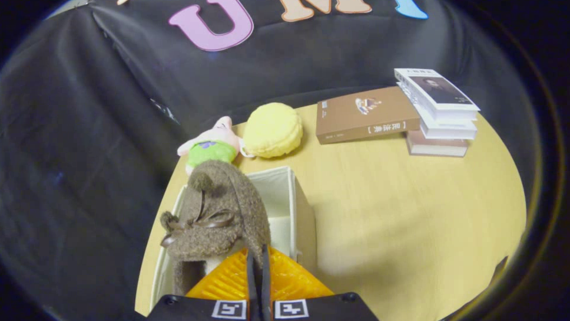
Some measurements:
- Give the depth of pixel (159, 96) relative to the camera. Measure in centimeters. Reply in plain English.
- The depth is 72.5 cm.
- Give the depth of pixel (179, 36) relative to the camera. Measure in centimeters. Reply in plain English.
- The depth is 54.5 cm.
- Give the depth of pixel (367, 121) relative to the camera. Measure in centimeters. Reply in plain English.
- The depth is 43.6 cm.
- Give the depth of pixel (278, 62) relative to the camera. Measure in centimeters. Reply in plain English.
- The depth is 67.9 cm.
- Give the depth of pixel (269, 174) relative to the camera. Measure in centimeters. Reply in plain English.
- The depth is 26.2 cm.
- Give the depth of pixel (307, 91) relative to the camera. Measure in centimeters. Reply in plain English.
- The depth is 77.7 cm.
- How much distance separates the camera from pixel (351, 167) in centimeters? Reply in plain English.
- Pixel (351, 167) sits about 42.8 cm away.
